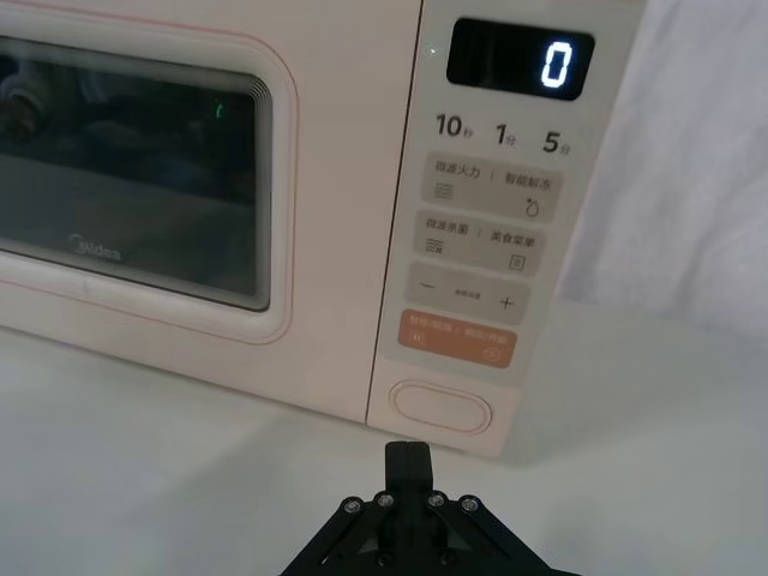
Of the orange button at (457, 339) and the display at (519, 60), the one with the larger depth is the orange button.
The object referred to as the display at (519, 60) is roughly 52 millimeters long.
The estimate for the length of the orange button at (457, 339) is 58 millimeters.
